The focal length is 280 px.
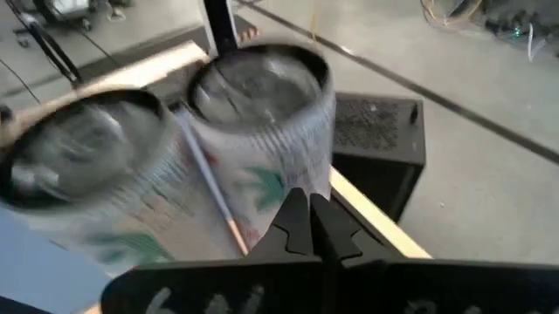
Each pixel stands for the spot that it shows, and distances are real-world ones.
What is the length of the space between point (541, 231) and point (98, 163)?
144.9 centimetres

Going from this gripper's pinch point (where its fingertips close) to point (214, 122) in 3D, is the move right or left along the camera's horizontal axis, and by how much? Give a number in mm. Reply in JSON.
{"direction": "left", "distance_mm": 35}

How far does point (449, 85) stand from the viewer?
169.1 centimetres

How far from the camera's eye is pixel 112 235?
0.090m

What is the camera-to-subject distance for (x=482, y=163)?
130.1 centimetres

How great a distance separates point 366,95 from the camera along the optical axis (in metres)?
0.817

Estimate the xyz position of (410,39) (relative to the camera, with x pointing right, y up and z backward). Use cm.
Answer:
(93.4, 88.0, -207.2)

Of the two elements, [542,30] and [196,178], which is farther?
[542,30]

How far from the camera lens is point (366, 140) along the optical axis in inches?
27.97

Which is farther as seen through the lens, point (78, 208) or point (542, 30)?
point (542, 30)

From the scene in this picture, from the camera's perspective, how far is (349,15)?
242.7 cm

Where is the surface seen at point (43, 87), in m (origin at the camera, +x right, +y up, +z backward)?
(-1.721, 0.507, -1.995)

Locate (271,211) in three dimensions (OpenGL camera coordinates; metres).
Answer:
(-0.005, -0.023, -0.123)

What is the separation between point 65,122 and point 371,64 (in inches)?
79.37

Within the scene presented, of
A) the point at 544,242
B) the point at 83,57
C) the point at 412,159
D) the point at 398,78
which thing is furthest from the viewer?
the point at 83,57

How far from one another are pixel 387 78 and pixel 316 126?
6.114ft

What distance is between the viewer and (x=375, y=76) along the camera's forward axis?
5.947 ft

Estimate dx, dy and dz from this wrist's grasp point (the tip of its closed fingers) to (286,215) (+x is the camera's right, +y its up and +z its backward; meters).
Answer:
(-0.010, 0.002, 0.027)

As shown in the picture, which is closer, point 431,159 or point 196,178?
point 196,178

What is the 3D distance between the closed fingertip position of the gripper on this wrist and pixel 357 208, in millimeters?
170

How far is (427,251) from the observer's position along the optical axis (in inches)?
41.77

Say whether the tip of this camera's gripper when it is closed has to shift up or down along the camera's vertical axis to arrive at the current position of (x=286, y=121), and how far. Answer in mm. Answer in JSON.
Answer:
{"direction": "up", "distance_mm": 31}

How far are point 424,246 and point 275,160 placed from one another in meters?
1.165

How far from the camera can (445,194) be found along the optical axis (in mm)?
1219

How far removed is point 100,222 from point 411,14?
2789 mm

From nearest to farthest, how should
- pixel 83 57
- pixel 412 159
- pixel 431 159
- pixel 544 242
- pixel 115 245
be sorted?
pixel 115 245 < pixel 412 159 < pixel 544 242 < pixel 431 159 < pixel 83 57
